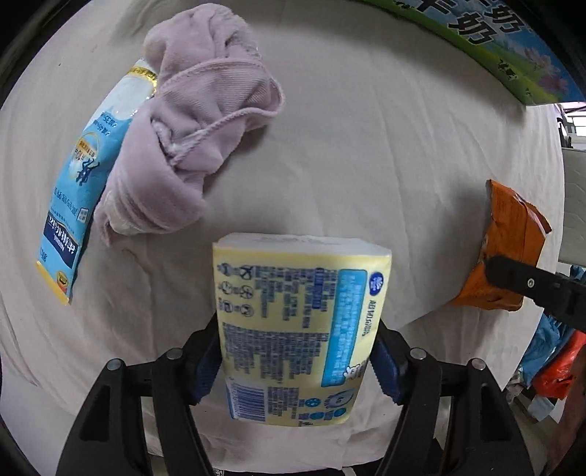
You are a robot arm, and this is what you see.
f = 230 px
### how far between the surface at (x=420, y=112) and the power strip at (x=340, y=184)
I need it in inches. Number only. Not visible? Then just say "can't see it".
can't see it

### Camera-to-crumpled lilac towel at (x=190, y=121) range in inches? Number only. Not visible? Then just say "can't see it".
3.0

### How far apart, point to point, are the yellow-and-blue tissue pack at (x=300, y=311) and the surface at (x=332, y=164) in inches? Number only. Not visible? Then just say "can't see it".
2.3

